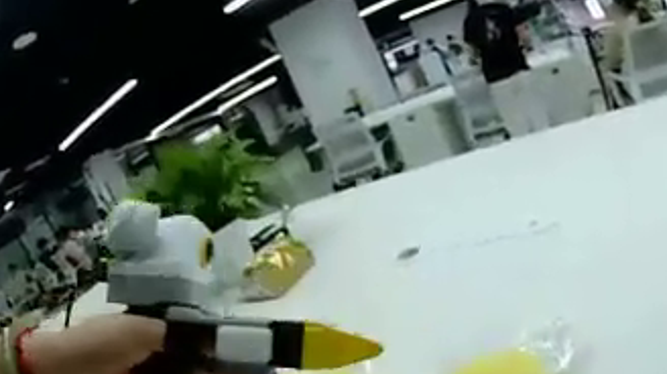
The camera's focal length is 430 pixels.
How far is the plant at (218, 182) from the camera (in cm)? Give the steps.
True span ~ 25.7 cm
Endpoints: (157, 161), (265, 199)
Span in the image = sqrt((265 - 157)**2 + (199 - 161)**2) = 114 px
Distance = focal length * true span / span in the image = 430 * 25.7 / 114 = 96.9 cm
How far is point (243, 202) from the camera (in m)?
0.91
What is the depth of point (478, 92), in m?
2.99
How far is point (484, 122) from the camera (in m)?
3.09
